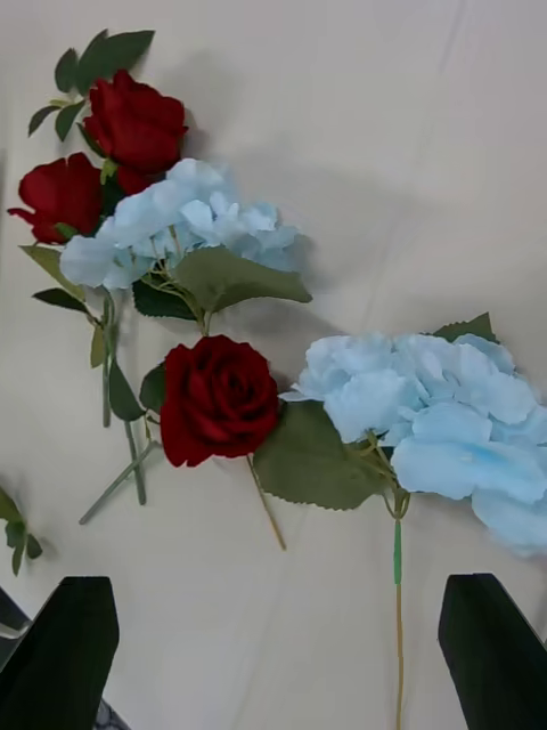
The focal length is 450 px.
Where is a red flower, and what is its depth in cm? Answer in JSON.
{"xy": [221, 396], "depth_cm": 28.4}
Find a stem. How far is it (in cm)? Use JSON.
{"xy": [262, 497], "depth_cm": 35.4}
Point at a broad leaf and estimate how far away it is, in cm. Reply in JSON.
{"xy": [215, 280], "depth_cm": 27.8}
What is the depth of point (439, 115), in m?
0.27
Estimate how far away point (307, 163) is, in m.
0.31
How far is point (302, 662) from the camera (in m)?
0.34
